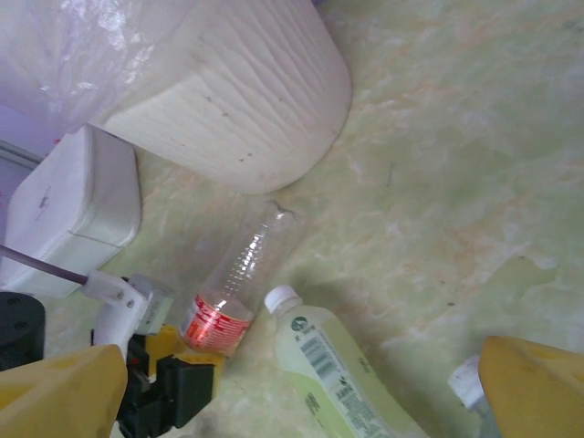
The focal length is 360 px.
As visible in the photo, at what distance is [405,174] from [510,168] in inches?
3.44

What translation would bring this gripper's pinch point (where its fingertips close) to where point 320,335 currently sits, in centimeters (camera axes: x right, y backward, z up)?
(1.9, -18.2, -5.3)

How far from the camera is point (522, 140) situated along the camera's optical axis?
0.291m

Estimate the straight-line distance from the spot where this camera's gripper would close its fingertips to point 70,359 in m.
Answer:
0.055

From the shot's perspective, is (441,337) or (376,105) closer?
(441,337)

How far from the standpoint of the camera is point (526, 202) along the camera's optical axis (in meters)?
0.275

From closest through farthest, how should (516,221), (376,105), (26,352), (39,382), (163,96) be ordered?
(39,382) < (26,352) < (163,96) < (516,221) < (376,105)

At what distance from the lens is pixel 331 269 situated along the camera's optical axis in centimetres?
35.1

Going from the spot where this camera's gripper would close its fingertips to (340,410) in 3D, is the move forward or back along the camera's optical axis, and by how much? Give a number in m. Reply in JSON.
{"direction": "forward", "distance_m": 0.149}

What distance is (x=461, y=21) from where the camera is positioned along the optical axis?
14.20 inches

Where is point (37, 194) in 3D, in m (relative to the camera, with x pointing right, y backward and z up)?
(-0.446, -0.611, 0.043)

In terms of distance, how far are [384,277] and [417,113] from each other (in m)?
0.168

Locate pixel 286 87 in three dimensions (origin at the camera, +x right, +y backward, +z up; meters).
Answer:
(-0.007, -0.313, 0.117)

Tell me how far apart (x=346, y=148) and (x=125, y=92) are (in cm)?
23.1

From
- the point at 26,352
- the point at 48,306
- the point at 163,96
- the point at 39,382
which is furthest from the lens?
the point at 48,306

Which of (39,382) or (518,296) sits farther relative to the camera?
(518,296)

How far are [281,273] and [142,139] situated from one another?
189mm

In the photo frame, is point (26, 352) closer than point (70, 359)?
No

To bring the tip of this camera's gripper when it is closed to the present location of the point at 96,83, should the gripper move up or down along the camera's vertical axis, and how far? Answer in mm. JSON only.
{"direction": "up", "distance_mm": 122}

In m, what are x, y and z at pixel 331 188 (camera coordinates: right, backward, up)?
(0.040, -0.383, 0.034)

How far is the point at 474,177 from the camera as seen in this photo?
0.303m

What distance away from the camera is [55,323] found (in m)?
0.618

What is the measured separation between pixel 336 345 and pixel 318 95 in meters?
0.233

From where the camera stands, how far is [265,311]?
379 millimetres

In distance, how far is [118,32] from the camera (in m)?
0.200

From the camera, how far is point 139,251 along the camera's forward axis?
546 millimetres

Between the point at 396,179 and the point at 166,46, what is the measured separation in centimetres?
22.9
